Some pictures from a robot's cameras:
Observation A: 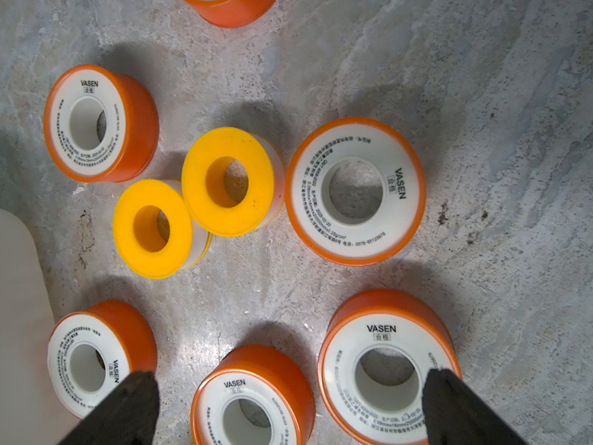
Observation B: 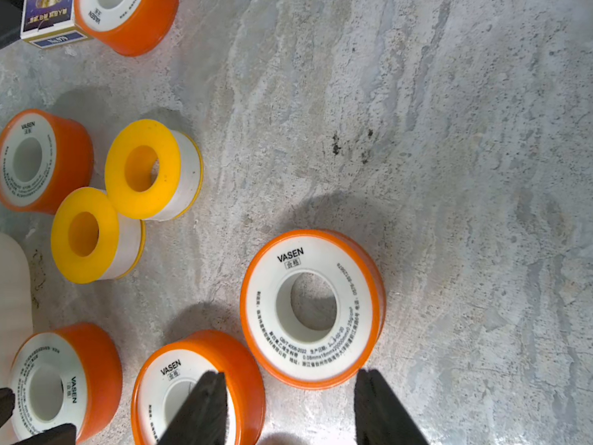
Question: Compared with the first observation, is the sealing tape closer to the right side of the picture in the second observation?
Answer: yes

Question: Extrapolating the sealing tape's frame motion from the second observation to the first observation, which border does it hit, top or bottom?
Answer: top

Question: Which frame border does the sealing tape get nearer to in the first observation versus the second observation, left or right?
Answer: left

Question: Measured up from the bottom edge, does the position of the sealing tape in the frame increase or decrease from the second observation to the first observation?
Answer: increase

